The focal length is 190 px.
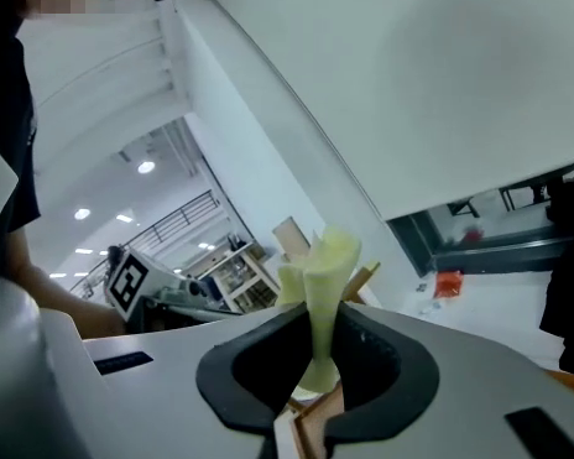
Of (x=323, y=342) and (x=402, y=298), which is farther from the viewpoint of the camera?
(x=402, y=298)

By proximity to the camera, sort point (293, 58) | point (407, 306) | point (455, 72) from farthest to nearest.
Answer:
point (407, 306), point (293, 58), point (455, 72)

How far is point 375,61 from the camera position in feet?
1.136

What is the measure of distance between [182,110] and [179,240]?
558.6cm

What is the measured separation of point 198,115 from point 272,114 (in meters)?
1.521

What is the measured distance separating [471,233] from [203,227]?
23.078 feet

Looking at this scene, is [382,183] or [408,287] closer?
[382,183]

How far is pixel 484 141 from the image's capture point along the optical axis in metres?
0.242

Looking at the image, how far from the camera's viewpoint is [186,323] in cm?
17.5

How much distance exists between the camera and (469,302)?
43.6 cm

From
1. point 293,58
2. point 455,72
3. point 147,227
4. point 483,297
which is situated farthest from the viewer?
point 147,227

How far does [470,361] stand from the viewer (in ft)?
0.130

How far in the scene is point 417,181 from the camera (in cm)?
46.1

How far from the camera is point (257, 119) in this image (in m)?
0.656

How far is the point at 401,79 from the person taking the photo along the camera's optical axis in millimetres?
325

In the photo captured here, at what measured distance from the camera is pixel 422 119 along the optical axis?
0.344m

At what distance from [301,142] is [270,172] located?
227 mm

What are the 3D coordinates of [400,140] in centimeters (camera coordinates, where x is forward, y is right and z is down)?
(43.7, 31.8, -25.5)

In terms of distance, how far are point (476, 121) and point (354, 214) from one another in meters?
0.503

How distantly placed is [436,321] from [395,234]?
0.380m

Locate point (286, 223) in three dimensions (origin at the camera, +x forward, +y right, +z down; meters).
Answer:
(1.106, -0.004, -0.036)

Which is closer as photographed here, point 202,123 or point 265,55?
point 265,55

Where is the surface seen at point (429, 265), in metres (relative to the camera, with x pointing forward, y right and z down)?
(0.699, 0.639, 0.179)
